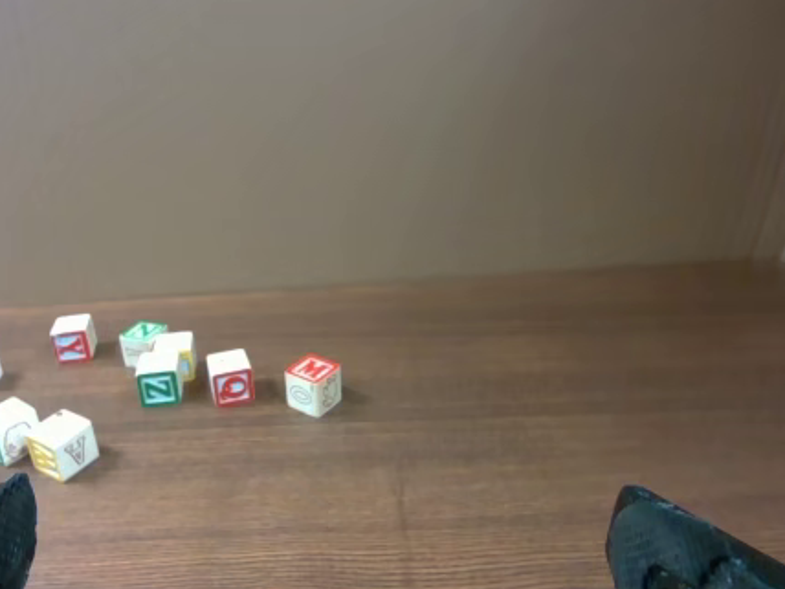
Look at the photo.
whats the distance gripper tips -> the pale wooden cube @ (61, 441)
Tell me briefly.
The pale wooden cube @ (61, 441) is 324 millimetres away.
